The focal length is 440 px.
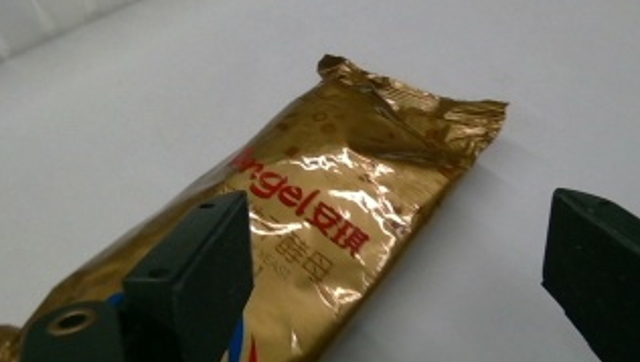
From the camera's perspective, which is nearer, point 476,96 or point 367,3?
point 476,96

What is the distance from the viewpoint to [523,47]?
0.795ft

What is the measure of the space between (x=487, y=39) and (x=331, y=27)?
0.300 feet

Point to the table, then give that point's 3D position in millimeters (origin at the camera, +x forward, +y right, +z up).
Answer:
(590, 65), at (231, 150, 64)

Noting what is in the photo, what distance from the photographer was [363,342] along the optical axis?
152 millimetres

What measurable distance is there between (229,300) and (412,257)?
100 mm

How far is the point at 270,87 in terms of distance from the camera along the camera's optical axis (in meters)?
0.232

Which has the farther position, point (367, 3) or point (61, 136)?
point (367, 3)

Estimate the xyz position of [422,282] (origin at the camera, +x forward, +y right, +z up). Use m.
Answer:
(0.164, 0.039, -0.038)

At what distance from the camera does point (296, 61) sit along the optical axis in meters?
0.244

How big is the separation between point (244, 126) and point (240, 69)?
1.66 inches

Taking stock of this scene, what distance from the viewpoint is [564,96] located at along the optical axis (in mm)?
218

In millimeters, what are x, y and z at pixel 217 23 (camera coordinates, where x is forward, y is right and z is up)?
(268, -60, 94)

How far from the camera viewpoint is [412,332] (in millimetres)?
153

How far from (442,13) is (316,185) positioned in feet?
0.555

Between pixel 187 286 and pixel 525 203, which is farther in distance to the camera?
pixel 525 203

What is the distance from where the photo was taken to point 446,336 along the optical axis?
15.1 cm

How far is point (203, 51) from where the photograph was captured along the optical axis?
0.830 ft
